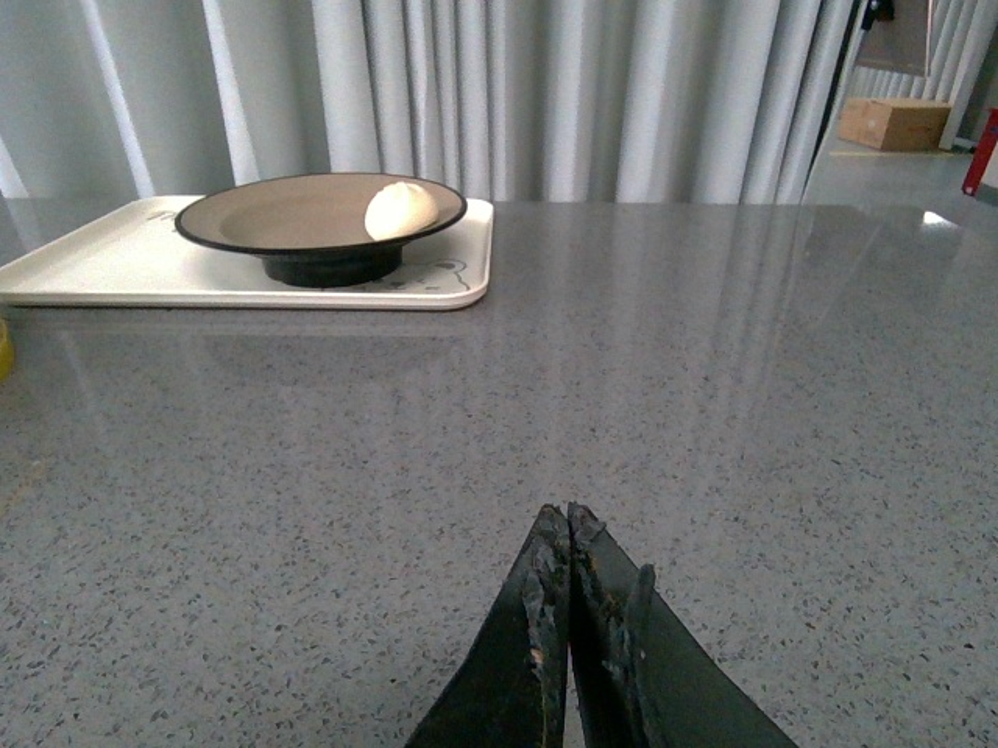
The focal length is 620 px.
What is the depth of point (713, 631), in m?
0.215
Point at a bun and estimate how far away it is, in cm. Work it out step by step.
Position in the image: (401, 211)
Edges: (365, 218), (435, 199)
Apparent span = √((435 - 365)² + (218 - 199)²) = 73 px
Real span ≈ 5.5 cm
Distance = focal length · real span / apparent span = 620 · 5.5 / 73 = 46.7 cm
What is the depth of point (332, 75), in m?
0.647
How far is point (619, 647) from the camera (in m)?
0.068
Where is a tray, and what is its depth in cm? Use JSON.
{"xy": [111, 264], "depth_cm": 52.2}
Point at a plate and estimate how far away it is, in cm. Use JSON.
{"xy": [281, 214], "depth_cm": 56.1}
